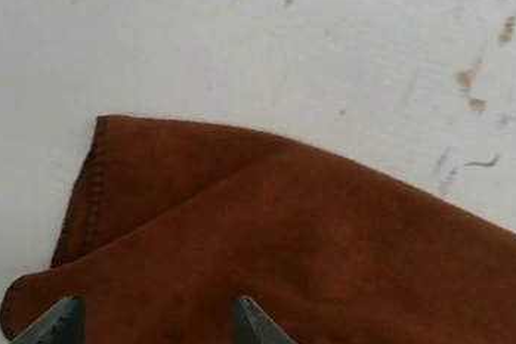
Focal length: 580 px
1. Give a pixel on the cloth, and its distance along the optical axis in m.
373,279, 0.260 m
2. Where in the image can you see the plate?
No plate in view, so I can't say.
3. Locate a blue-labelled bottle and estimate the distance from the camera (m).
This photo doesn't show any blue-labelled bottle.
